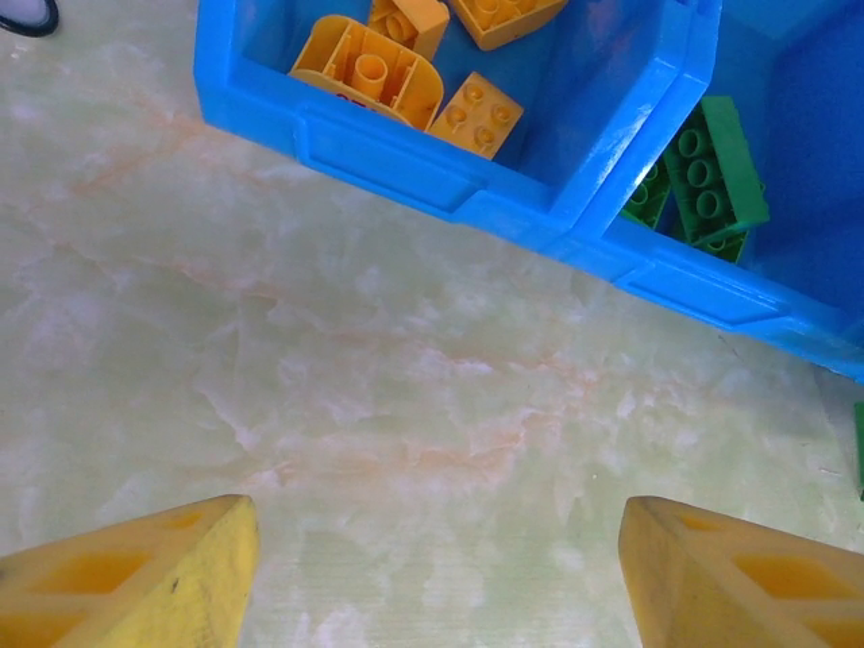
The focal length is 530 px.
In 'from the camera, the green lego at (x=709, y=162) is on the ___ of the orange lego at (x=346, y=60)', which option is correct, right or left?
right
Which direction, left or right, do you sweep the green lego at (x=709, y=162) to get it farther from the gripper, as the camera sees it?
right
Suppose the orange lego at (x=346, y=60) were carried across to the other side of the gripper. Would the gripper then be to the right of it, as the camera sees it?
no
